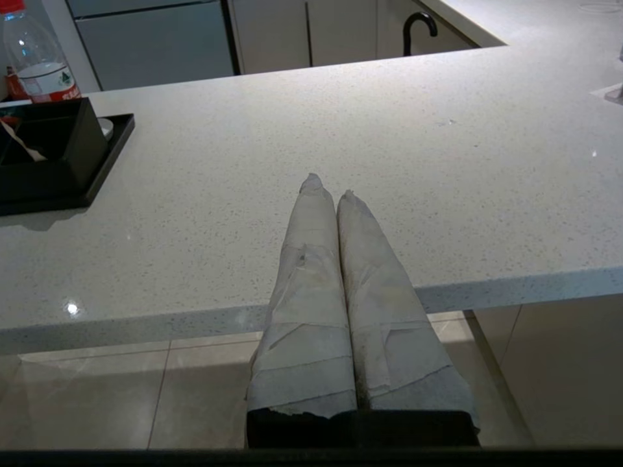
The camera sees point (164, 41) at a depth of 1816mm.
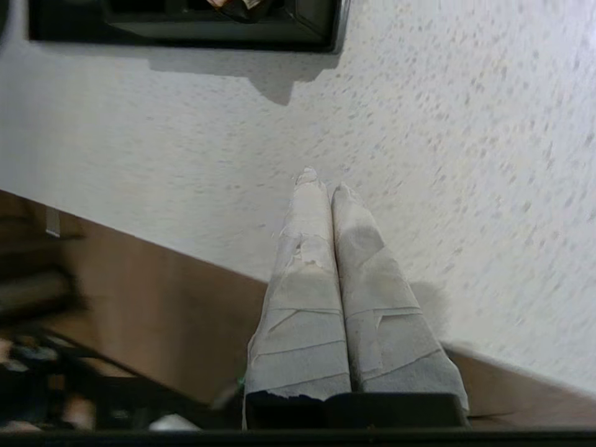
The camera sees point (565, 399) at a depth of 233mm.
